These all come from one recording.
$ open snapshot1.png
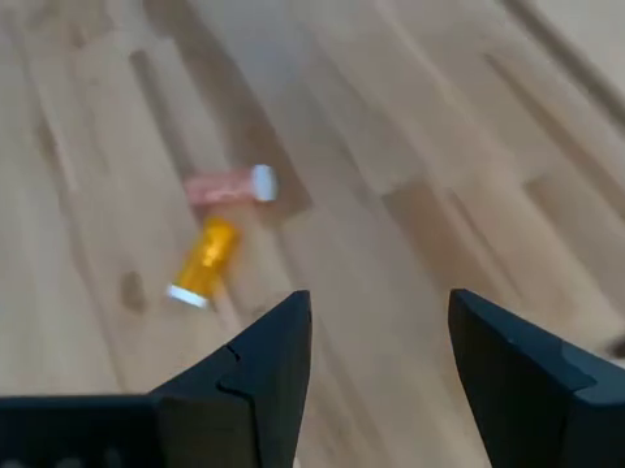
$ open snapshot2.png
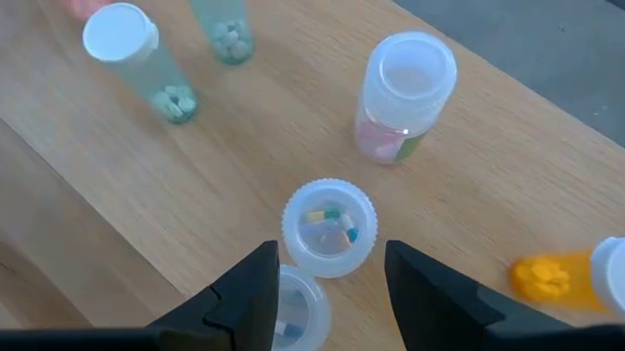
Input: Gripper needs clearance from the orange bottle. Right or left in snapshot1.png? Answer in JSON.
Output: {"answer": "right"}
